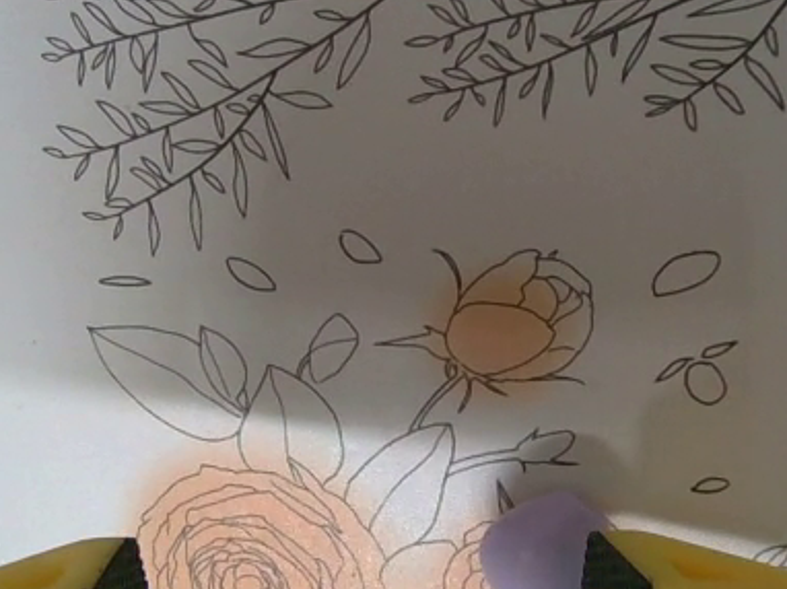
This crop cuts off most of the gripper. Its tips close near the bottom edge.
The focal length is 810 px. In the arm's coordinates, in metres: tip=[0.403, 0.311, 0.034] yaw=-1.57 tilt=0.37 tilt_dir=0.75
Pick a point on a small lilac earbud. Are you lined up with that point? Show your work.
Small lilac earbud: pixel (540, 563)
Going straight down, the gripper lands at: (397, 502)
Error right in the image ≈ 0.020 m
Error up in the image ≈ -0.004 m
Image right, in the arm's axes = (cos(yaw), sin(yaw)) = (cos(-1.57), sin(-1.57)) = (0.001, -1.000)
Image up, in the arm's axes = (-sin(yaw), cos(yaw)) = (1.000, 0.001)
Move = error right × image right + error up × image up = 0.020 × (0.001, -1.000) + (-0.004) × (1.000, 0.001) = (-0.004, -0.020) m
New position = tip + move = (0.403, 0.311) + (-0.004, -0.020) = (0.399, 0.291) m
Distance to move = √((-0.004)² + (-0.020)²) = 0.02040 m
Lined up (within 0.02 m)? 0.02040 ≥ 0.02, so no
